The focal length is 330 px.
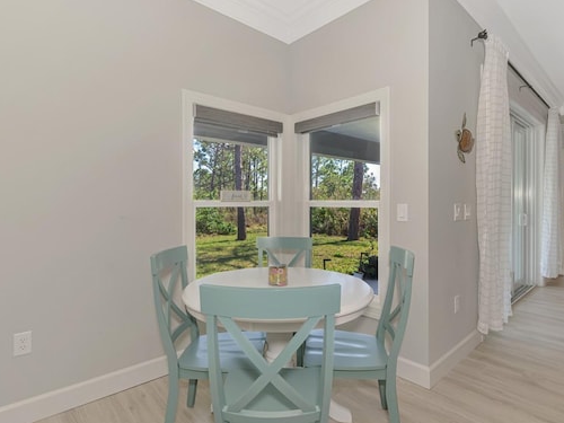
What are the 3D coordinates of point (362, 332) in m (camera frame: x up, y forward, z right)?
(-0.91, 2.52, 0.61)

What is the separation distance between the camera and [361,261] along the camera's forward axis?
8.78ft

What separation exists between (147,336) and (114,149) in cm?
122

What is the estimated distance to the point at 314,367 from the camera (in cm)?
152

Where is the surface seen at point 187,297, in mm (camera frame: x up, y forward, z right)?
(-411, 1602, -453)

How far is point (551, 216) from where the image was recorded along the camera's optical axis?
450 centimetres

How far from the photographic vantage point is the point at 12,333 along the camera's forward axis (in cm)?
173

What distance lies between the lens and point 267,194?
9.72 feet

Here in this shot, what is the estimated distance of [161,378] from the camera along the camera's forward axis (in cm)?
223

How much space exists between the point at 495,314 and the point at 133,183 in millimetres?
2861

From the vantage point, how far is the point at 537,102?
13.9 ft

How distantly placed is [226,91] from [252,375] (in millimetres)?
2002

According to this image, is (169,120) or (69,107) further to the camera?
(169,120)

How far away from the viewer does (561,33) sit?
117 inches

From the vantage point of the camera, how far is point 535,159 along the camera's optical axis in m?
4.45

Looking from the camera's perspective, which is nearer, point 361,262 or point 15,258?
point 15,258

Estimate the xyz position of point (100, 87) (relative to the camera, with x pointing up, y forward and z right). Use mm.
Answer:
(748, 1965, -1088)

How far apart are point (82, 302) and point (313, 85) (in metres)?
2.33

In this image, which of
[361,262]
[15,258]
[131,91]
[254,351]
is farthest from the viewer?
[361,262]

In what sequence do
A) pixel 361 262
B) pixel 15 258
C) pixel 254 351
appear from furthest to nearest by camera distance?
pixel 361 262 > pixel 15 258 > pixel 254 351

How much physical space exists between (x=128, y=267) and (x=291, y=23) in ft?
7.83

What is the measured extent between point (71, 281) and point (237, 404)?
4.32 feet
